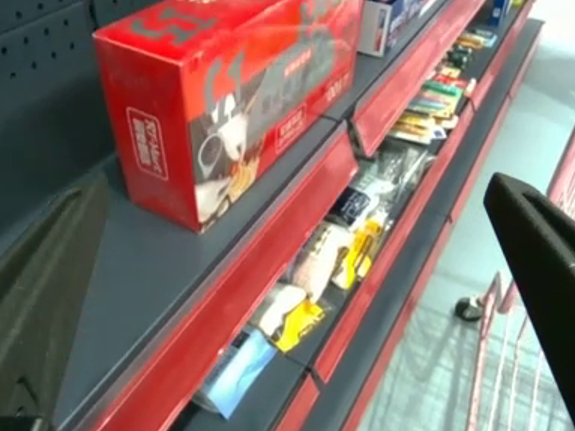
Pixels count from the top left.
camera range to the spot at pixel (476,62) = 137.9 cm
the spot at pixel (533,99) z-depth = 221.7 cm
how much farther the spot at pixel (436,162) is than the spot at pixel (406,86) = 55.0 cm
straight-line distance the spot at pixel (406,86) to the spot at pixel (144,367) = 39.6 cm
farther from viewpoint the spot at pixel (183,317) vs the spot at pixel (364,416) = The spot at pixel (364,416)
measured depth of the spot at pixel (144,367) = 27.1 cm
